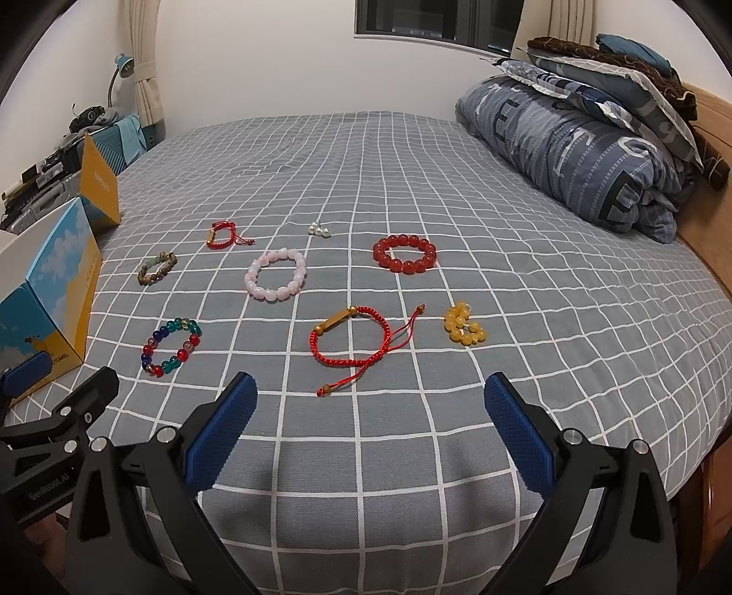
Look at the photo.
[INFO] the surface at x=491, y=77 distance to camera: 85.8 centimetres
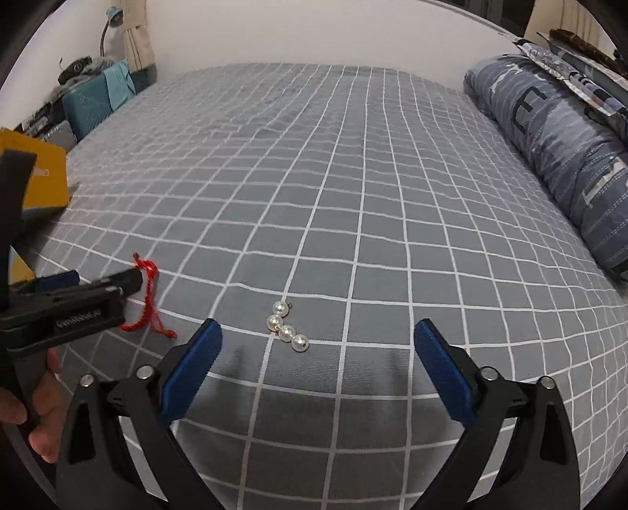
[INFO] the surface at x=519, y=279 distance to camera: 20.3 centimetres
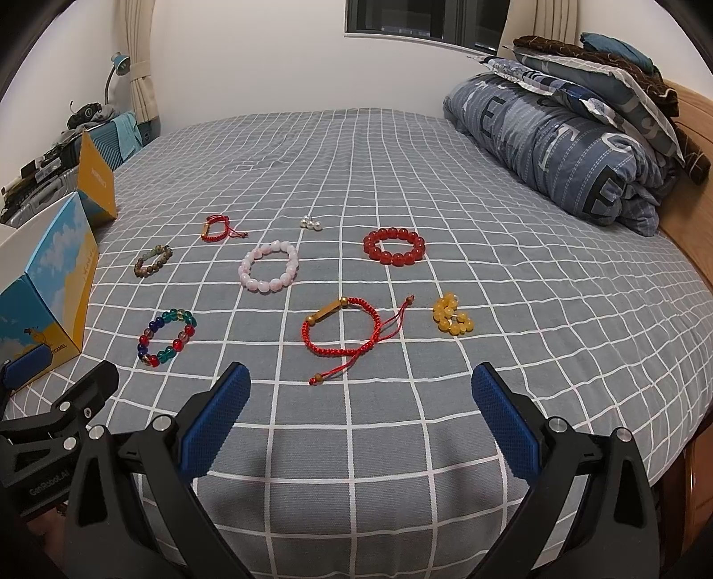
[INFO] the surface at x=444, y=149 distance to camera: 79.8 centimetres
